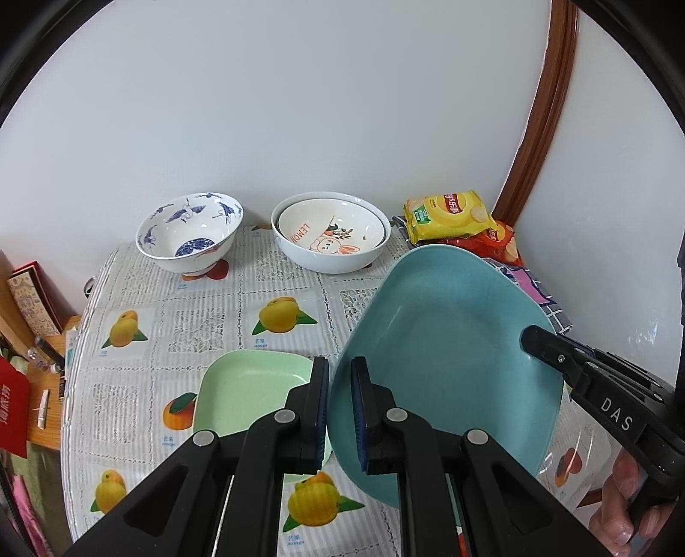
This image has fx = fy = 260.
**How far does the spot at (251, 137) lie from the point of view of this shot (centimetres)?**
Depth: 37.1 centimetres.

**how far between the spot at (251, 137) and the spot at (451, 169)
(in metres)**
The distance is about 0.437 metres.

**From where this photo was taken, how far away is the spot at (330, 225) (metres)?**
Approximately 0.488 metres.

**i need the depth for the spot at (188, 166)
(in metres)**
That's 0.366 metres.

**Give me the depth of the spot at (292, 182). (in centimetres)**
Estimated at 45.8 centimetres.

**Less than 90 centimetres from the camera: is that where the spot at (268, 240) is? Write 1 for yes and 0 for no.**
1

